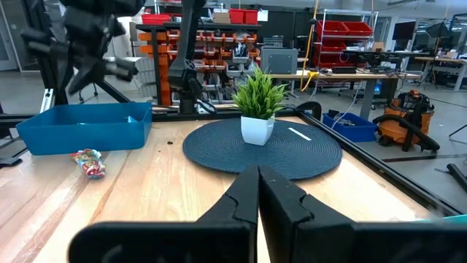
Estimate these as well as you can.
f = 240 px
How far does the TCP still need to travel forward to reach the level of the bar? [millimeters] 306mm
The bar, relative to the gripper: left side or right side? left
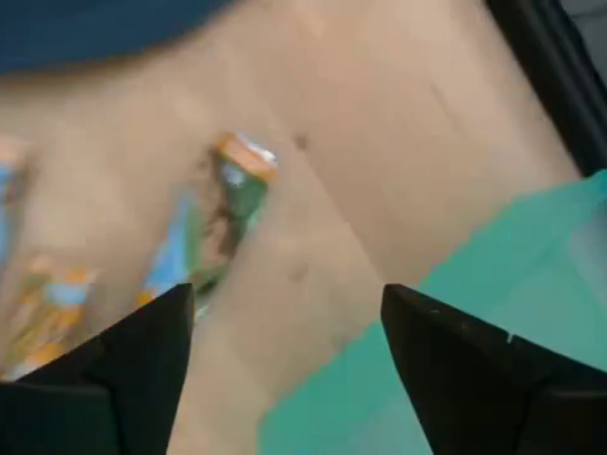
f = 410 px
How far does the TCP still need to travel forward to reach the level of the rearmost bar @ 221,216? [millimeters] 98mm
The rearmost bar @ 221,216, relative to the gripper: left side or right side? left
